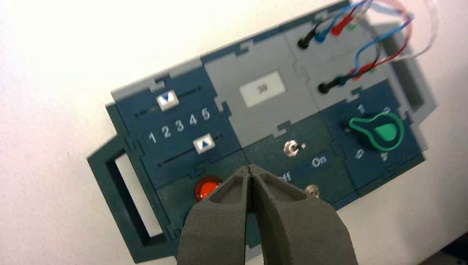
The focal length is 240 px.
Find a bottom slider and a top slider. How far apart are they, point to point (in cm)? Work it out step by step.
Bottom slider: at (205, 144), depth ~ 23.9 cm
Top slider: at (168, 100), depth ~ 23.6 cm
Difference in the image plane ~ 5.6 cm
Depth difference = 23.9 - 23.6 = 0.3 cm
Distance = sqrt(difference in the image plane**2 + depth difference**2) = sqrt(5.6**2 + 0.3**2) = 5.6 cm
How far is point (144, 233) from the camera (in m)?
0.248
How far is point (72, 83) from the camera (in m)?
0.321
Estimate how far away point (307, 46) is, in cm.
27.3
